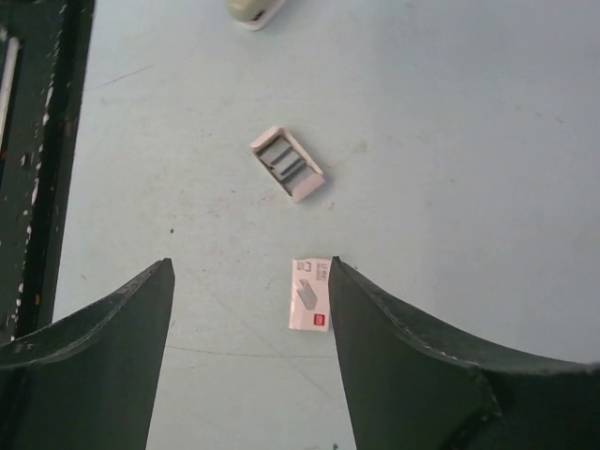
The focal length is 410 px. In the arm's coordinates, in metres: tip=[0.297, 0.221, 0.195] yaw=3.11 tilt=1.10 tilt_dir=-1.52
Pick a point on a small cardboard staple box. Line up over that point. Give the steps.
Small cardboard staple box: pixel (309, 314)
Where the gripper would land: (286, 290)
Error right in the picture ≈ 0.019 m
Error up in the picture ≈ -0.018 m
Picture right, in the arm's axes = (cos(yaw), sin(yaw)) = (cos(3.11), sin(3.11)) = (-1.000, 0.032)
Picture up, in the arm's axes = (-sin(yaw), cos(yaw)) = (-0.032, -1.000)
Move = error right · picture right + error up · picture up = 0.019 · (-1.000, 0.032) + (-0.018) · (-0.032, -1.000) = (-0.018, 0.019) m
New position = tip + move = (0.297, 0.221) + (-0.018, 0.019) = (0.279, 0.240) m
Distance to move = √((-0.018)² + 0.019²) = 0.026 m
Lined up before moving (within 0.02 m)? 0.026 ≥ 0.02, so no
